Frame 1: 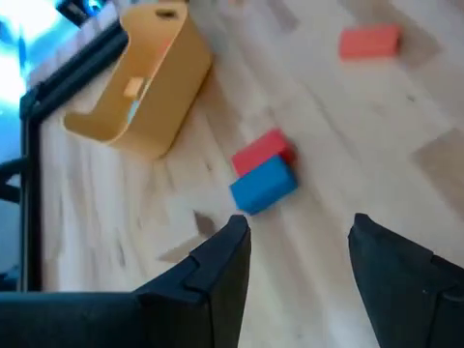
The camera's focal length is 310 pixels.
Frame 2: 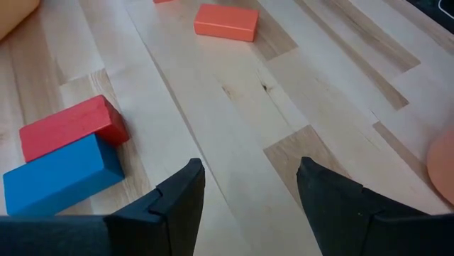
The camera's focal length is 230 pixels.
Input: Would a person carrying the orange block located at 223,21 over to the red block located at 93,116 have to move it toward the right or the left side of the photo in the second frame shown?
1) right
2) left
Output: 2
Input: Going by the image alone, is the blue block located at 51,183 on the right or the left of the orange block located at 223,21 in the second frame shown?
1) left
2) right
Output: 1
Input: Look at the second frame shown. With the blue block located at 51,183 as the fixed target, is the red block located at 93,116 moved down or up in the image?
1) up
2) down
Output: 2
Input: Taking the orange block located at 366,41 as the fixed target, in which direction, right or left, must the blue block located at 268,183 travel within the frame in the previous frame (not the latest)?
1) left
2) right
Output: 2
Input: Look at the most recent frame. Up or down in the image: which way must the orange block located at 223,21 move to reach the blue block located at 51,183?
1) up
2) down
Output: 2
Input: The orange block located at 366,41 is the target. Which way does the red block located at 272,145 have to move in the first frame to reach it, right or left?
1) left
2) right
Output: 2
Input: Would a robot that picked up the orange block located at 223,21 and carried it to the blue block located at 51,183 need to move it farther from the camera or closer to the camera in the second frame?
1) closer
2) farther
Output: 1
